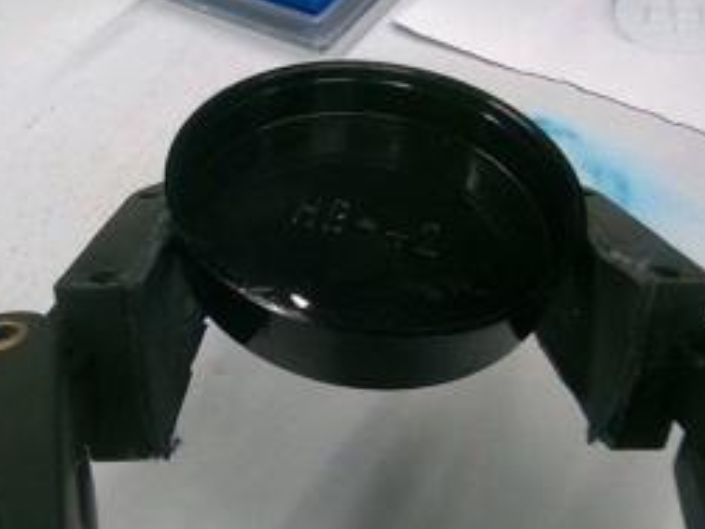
Any idea how far the black cap seen at (373, 214) is from the surface at (552, 118)?
A: 18 centimeters
B: 11 centimeters
B: 11 centimeters
Camera-wise, the surface at (692, 471) or the black cap seen at (373, 214), which is closer?
A: the black cap seen at (373, 214)
B: the surface at (692, 471)
B: the surface at (692, 471)
Work out how far the surface at (160, 29) is from the camera's viewpoint.
A: 10 centimeters
B: 23 centimeters
C: 49 centimeters
B: 23 centimeters
what's the real distance the surface at (600, 362) to the surface at (384, 505)
A: 6 centimeters
B: 4 centimeters
A: 6 centimeters
If I'm looking through this camera, how far away is the surface at (88, 236)?
A: 77 centimeters
B: 17 centimeters
C: 36 centimeters
D: 8 centimeters
B: 17 centimeters
Is the surface at (552, 118) further back in the scene than the surface at (384, 505)?
A: Yes
B: No
A: Yes
Say how far the surface at (160, 29) is from the surface at (149, 202).
A: 116 centimeters
B: 60 centimeters
C: 16 centimeters
D: 31 centimeters
C: 16 centimeters
